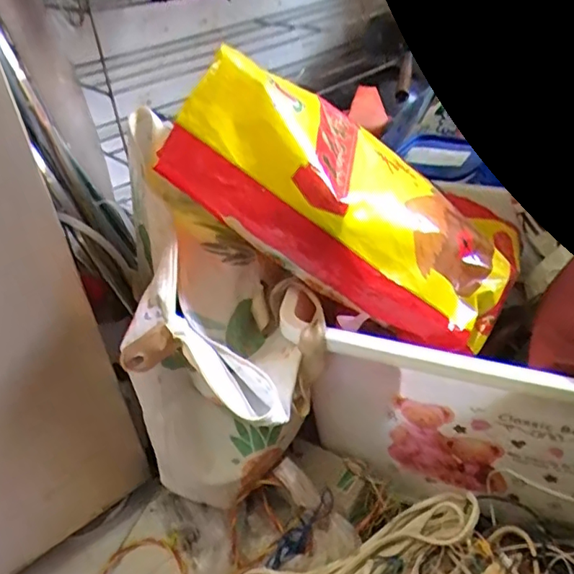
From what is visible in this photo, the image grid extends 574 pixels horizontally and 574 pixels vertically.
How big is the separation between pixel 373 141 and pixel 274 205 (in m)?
0.220

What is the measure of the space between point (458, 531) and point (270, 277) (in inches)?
13.94

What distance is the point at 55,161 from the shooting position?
0.759 meters

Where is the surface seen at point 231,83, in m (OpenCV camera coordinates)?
(-0.053, -0.194, 0.544)

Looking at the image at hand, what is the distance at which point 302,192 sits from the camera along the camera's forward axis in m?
0.553

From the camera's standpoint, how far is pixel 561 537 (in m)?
0.633

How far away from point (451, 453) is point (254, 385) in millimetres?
251

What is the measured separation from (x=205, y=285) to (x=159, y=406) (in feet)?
0.478

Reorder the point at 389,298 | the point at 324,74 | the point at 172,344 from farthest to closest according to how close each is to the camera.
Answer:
the point at 324,74 → the point at 389,298 → the point at 172,344

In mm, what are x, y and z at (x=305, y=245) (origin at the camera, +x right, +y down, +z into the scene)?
(18, -41, 564)

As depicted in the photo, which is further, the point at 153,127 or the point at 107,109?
the point at 107,109

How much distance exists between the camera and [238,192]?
0.525 metres

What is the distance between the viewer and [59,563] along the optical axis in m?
0.748

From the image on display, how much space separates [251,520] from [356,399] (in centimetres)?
24.6

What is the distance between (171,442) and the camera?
642 mm

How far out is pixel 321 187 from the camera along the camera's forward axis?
1.852ft

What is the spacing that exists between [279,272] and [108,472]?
371 millimetres

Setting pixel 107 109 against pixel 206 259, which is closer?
pixel 206 259

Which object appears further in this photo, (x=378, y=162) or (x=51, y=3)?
(x=51, y=3)

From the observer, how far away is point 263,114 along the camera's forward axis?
54.1cm

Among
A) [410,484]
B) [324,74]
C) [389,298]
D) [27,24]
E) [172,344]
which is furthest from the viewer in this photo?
[324,74]

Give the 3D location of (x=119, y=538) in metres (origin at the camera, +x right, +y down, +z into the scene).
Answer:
(-0.230, 0.345, 0.783)

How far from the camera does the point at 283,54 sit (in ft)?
5.538
